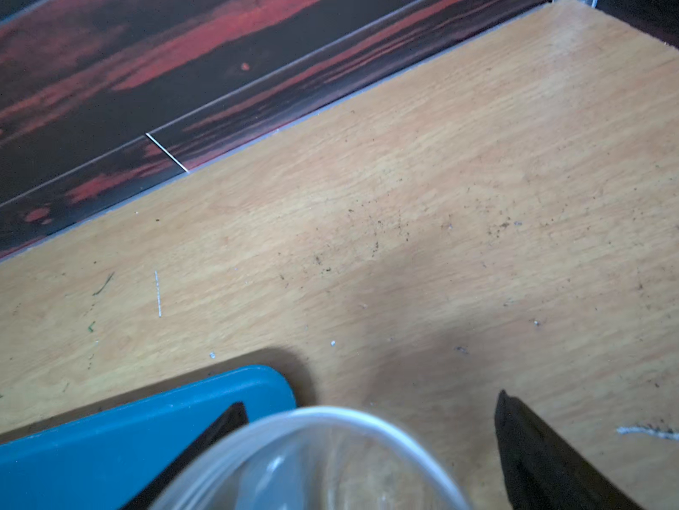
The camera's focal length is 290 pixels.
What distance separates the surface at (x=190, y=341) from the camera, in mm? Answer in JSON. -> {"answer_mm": 229}
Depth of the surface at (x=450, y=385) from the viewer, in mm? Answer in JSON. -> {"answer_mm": 150}
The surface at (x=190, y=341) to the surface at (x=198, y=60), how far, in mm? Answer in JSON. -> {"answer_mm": 249}
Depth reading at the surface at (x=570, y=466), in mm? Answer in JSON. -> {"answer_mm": 62}
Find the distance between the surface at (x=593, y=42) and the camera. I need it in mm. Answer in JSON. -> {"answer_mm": 237}
